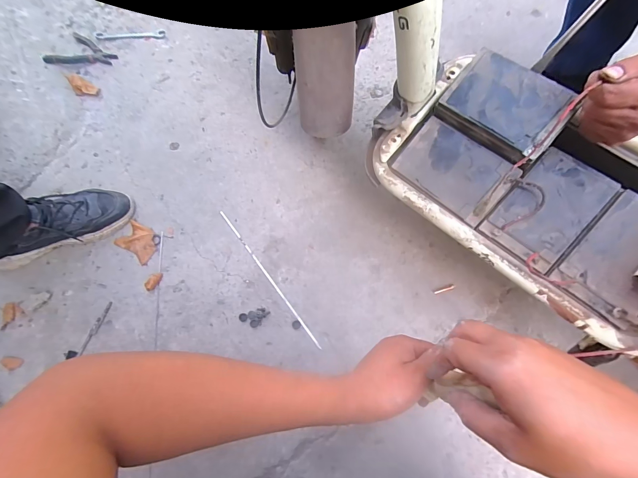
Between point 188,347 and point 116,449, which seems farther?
point 188,347

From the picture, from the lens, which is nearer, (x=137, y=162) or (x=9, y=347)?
(x=9, y=347)

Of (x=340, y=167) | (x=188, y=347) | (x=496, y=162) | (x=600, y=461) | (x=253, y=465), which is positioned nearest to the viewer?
(x=600, y=461)

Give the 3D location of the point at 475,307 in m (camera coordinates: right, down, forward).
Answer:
(0.293, 0.129, 0.593)

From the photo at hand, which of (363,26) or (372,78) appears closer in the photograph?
(363,26)

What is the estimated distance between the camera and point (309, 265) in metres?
0.63

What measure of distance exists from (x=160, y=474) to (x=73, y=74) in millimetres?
943

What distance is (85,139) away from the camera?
0.76m

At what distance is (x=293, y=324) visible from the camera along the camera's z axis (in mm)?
589

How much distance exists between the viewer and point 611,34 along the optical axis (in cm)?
57.8

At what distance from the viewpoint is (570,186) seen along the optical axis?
1.344 feet

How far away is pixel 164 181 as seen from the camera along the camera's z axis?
0.72 m

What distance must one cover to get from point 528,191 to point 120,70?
0.97 meters

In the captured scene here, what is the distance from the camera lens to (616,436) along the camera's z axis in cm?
16.8

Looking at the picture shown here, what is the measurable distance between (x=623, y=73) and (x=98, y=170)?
91.7 cm

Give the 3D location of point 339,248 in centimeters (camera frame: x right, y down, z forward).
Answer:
(4.2, 2.0, 63.7)

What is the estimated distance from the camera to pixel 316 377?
0.28m

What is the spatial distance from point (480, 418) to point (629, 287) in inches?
12.23

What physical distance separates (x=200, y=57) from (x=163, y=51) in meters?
0.10

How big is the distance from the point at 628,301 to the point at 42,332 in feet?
3.01

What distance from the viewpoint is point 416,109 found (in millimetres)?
461

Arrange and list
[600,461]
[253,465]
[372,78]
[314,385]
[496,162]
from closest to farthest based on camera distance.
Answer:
[600,461]
[314,385]
[496,162]
[253,465]
[372,78]

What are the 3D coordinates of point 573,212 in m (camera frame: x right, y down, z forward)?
(0.325, -0.034, 0.404)
